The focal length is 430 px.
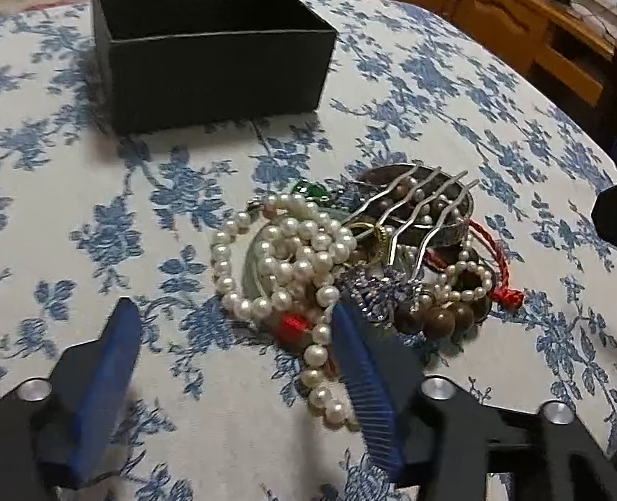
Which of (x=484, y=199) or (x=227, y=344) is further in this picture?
(x=484, y=199)

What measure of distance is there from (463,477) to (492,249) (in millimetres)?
180

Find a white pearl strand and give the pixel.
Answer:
(312, 244)

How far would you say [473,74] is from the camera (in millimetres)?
377

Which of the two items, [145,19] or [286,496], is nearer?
[286,496]

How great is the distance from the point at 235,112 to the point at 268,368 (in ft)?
0.485

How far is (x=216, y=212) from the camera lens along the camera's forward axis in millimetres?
194

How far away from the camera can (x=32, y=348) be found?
0.130 m

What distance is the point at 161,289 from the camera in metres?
0.161

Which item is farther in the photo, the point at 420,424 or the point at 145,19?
the point at 145,19

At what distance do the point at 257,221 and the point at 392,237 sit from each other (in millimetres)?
62

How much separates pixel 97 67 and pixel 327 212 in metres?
0.193

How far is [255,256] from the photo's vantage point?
0.551 feet

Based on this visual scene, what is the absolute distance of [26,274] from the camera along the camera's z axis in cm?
14.7

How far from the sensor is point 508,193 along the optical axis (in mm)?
257

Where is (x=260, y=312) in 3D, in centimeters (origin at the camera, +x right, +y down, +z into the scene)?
(-1.7, 2.3, 15.5)

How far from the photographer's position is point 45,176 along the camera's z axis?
0.180 metres

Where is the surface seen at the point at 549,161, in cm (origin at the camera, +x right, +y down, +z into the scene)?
(19.8, -6.4, 30.4)
